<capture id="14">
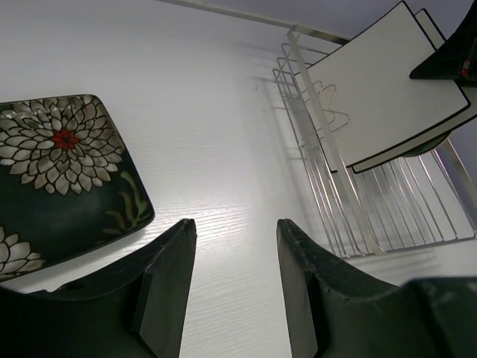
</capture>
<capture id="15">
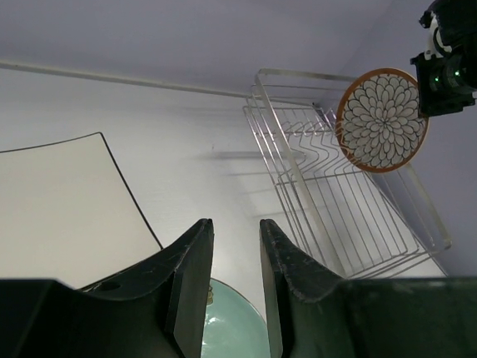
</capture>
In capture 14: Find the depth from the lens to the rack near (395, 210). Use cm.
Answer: 60.8 cm
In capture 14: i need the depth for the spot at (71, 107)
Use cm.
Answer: 39.2 cm
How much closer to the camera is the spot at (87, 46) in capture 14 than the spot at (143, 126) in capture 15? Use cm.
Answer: 15.4 cm
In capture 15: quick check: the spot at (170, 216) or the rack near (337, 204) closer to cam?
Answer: the spot at (170, 216)
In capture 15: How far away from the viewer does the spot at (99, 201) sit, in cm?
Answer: 41.6 cm
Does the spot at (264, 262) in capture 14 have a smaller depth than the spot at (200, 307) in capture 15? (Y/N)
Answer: N
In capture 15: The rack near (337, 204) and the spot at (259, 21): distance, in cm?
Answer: 46.0 cm
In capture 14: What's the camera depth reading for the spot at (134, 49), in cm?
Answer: 51.1 cm
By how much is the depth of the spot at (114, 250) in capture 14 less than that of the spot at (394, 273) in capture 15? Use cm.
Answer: 29.8 cm
